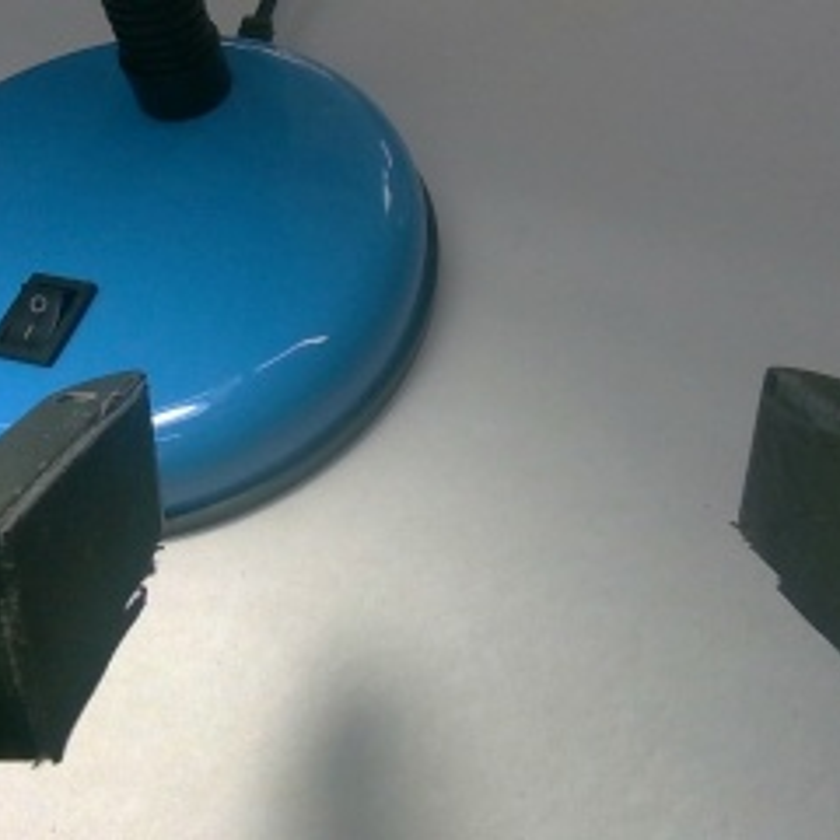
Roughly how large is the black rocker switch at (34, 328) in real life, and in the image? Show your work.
Actual size: about 1.9 cm
Opposite edges: (16, 358), (64, 281)
Apparent size = sqrt((64 - 16)^2 + (358 - 281)^2) = 91 px
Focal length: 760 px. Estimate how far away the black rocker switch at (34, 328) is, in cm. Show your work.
Distance = focal length * actual size / apparent size = 760 * 1.9 / 91 = 15.9 cm
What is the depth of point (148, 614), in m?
0.146
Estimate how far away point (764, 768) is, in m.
0.127
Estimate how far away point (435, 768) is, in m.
0.130
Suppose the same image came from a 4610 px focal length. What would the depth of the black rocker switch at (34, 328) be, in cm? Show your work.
Distance = focal length * actual size / apparent size = 4610 * 1.9 / 91 = 96.3 cm
